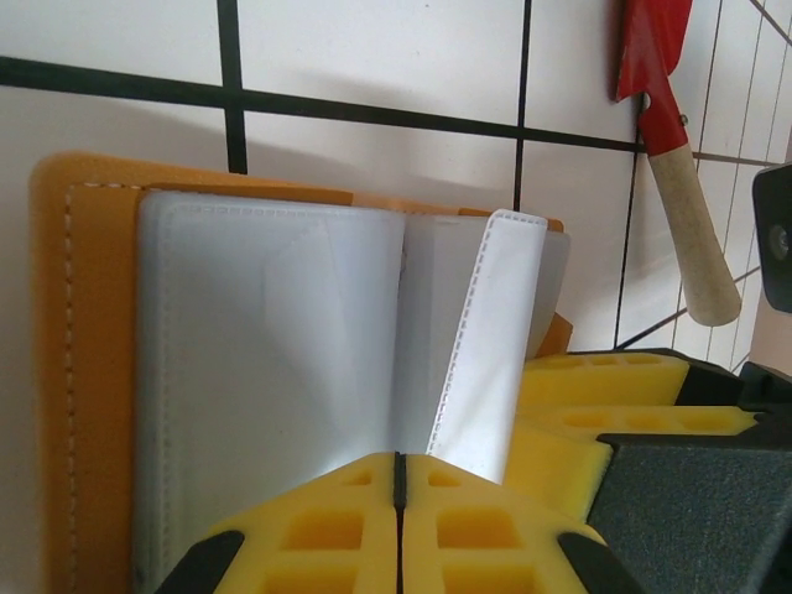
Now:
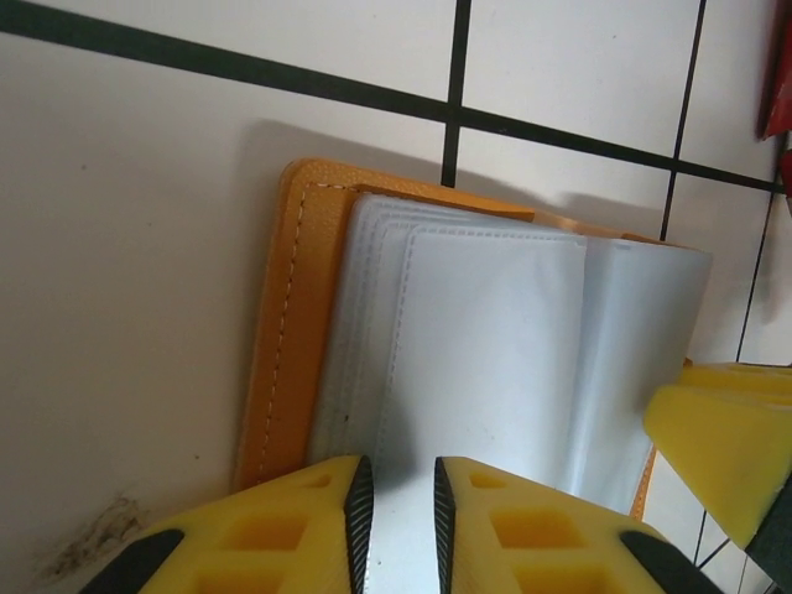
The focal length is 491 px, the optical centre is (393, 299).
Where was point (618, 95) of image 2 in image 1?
[440, 67]
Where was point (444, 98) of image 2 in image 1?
[218, 82]
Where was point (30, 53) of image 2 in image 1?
out of view
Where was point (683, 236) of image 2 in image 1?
[541, 203]
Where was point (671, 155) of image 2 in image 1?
[515, 123]
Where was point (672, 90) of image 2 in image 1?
[506, 58]
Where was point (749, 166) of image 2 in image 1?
[606, 128]
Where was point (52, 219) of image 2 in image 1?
out of view
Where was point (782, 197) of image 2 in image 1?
[645, 156]
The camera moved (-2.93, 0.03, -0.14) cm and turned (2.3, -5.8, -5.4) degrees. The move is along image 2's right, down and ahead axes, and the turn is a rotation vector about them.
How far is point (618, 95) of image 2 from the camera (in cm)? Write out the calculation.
Same point in image 1: (440, 67)
Lens distortion: small
Without the rotation = (440, 67) rotated by (-2.3, 5.8, 5.4) degrees = (510, 95)
Shift in x = 510 - 618 = -108 px
Pixels from centre = 510 - 393 = 117 px
Depth = (focal length * move right - pixels from centre * move ahead) / shift = (491 * (-2.93) - 117 * (-0.14)) / (-108) = (-1438.63 - (-16.38)) / (-108) = -1422.25 / (-108) = 13.2 cm
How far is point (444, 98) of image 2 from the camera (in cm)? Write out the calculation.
Same point in image 1: (218, 82)
Lens distortion: small
Without the rotation = (218, 82) rotated by (-2.3, 5.8, 5.4) degrees = (294, 98)
Shift in x = 294 - 444 = -150 px
Pixels from centre = 294 - 393 = -99 px
Depth = (focal length * move right - pixels from centre * move ahead) / shift = (491 * (-2.93) - (-99) * (-0.14)) / (-150) = (-1438.63 - 13.86) / (-150) = -1452.49 / (-150) = 9.7 cm
